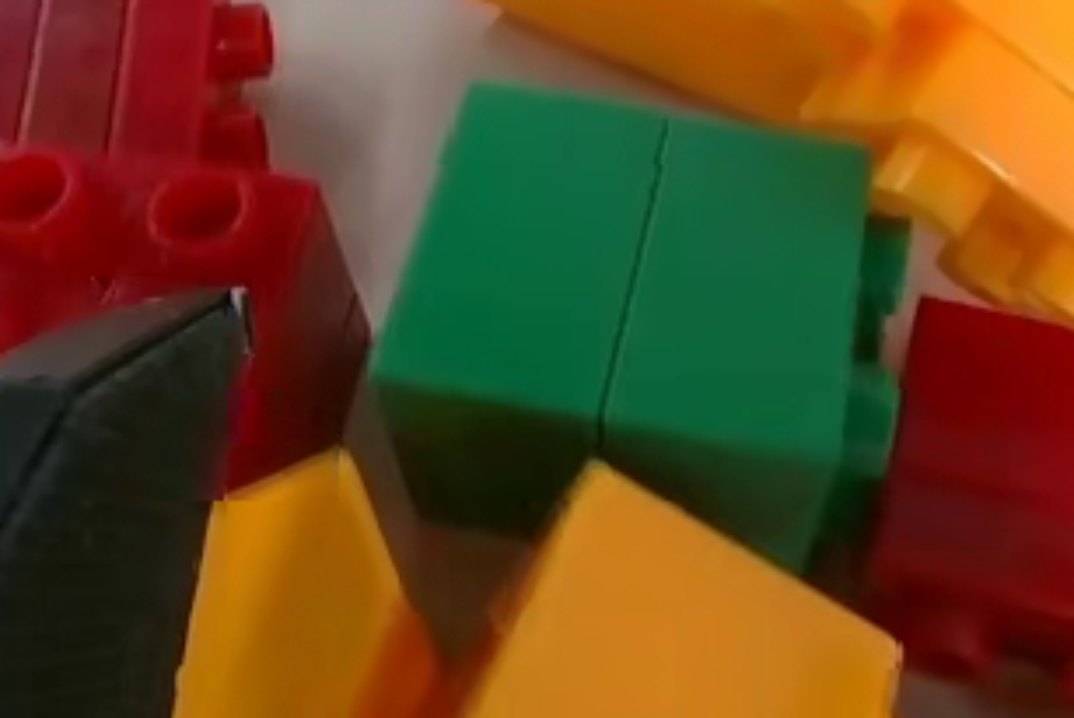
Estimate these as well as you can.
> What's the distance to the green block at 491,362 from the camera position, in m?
0.110
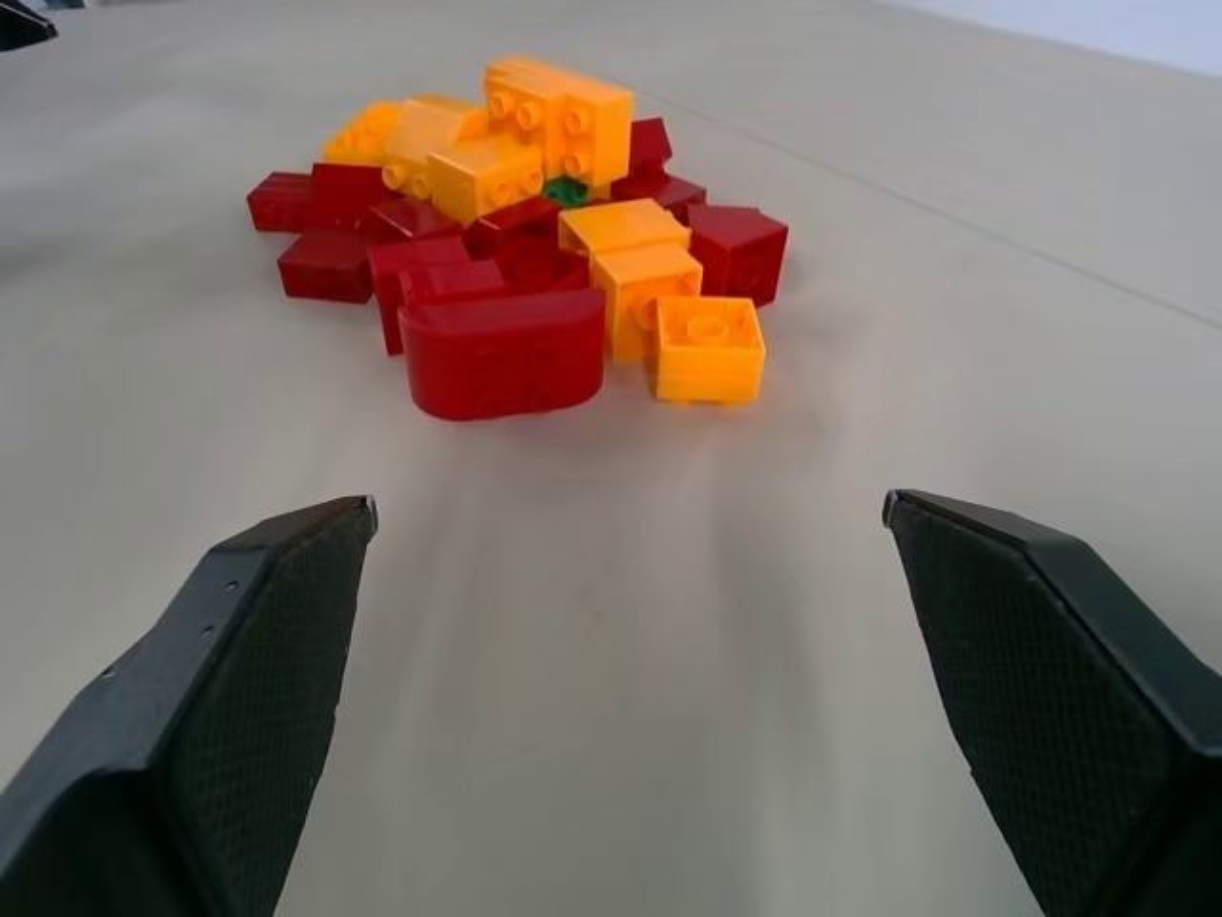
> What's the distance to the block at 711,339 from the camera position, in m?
0.216
